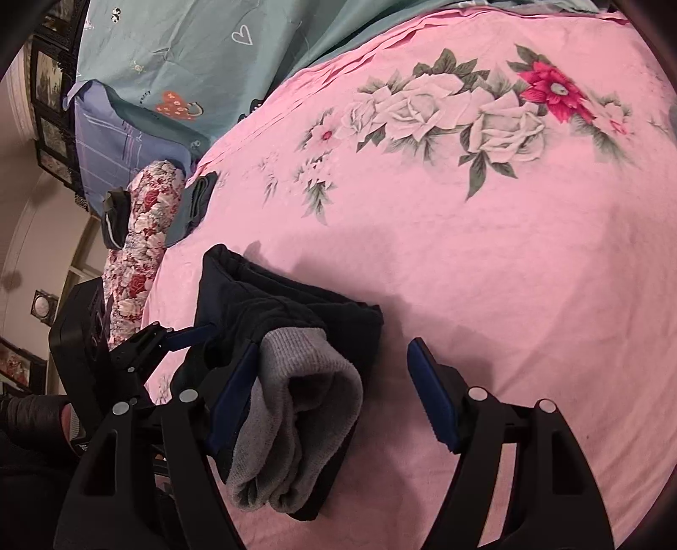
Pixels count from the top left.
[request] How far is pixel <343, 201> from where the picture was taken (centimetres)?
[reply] Somewhere near 22.3 centimetres.
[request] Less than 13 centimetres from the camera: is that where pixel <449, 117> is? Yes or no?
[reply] No
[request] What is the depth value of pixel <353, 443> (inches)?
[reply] It's about 5.5 inches away.
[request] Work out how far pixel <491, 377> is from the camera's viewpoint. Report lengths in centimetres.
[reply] That's 10.8 centimetres.
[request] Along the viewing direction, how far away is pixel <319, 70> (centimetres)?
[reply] Approximately 34.3 centimetres.
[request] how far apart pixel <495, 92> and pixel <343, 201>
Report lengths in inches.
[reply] Roughly 7.0 inches.
